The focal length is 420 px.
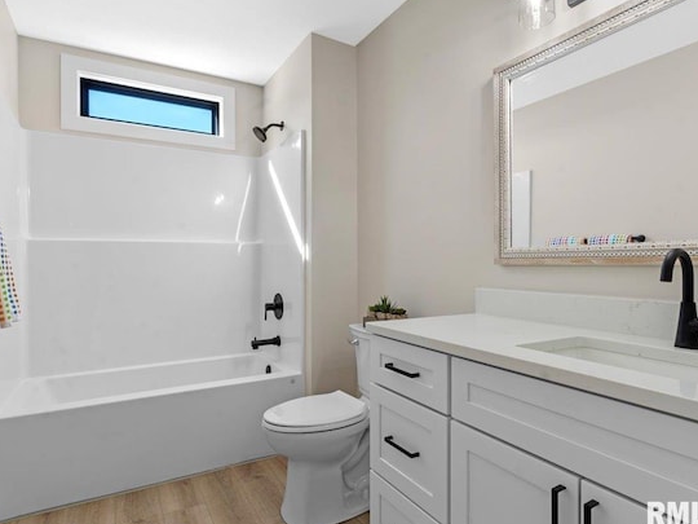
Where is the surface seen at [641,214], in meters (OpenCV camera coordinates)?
(0.87, -0.14, 1.28)

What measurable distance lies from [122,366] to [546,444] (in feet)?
8.96

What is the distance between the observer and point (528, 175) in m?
1.60

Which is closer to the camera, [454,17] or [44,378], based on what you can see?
[454,17]

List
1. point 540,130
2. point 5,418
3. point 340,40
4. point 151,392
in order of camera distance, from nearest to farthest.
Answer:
point 540,130 < point 5,418 < point 151,392 < point 340,40

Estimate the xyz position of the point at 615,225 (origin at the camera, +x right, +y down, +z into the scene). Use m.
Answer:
(0.83, -0.11, 1.34)

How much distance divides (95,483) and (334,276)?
1.60 m

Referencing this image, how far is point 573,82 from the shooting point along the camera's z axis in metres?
1.47

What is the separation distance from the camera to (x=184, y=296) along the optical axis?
3.01 metres

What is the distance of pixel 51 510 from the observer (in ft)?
6.29

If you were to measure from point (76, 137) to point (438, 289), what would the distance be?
2.50 metres

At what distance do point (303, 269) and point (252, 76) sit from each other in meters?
1.62

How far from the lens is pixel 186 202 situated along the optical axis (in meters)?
3.07

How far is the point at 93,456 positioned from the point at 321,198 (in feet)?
5.82

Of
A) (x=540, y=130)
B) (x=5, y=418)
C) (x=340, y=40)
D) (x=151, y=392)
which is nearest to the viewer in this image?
(x=540, y=130)

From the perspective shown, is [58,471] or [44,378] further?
[44,378]

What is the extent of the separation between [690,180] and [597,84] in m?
0.43

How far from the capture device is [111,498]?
2020 millimetres

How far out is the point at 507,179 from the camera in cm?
166

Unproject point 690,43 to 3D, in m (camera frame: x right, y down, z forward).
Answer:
(0.93, -0.59, 1.17)

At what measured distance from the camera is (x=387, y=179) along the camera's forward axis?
2399mm

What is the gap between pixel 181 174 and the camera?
10.0 ft

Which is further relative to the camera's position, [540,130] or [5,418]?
[5,418]
